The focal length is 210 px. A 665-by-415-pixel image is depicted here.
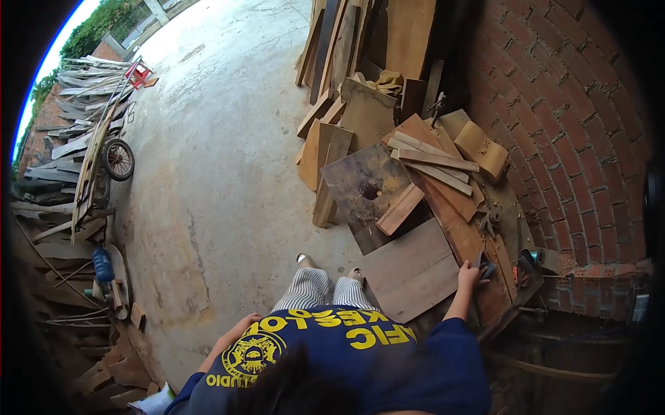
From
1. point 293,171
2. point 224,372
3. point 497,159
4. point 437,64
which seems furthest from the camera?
point 293,171

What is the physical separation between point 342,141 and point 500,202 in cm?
82.9

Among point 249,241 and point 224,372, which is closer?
point 224,372

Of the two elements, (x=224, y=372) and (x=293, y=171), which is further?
(x=293, y=171)

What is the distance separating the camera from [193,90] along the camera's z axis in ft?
6.527

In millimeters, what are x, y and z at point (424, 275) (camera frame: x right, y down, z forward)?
(292, 220, 627)

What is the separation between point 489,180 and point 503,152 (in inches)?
6.18

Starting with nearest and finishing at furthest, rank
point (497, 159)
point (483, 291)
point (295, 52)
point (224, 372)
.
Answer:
point (224, 372) < point (483, 291) < point (497, 159) < point (295, 52)

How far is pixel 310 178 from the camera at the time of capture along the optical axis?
143.8cm

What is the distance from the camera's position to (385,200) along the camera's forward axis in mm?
700

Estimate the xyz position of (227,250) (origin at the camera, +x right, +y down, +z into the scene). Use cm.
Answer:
(-84.3, 33.3, 149.4)

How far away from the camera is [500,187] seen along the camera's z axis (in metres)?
0.651

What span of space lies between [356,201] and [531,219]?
106.5 centimetres

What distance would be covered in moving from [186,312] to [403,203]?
6.456 feet

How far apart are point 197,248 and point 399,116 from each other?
182.0 centimetres

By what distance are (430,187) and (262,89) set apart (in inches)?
75.37

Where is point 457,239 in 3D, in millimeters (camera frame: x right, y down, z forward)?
(423, 109, 639)

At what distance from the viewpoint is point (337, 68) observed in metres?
1.259

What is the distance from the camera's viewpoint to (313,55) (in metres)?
1.403

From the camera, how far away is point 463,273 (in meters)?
0.553

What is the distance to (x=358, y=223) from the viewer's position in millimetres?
691

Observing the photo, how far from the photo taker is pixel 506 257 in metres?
0.600
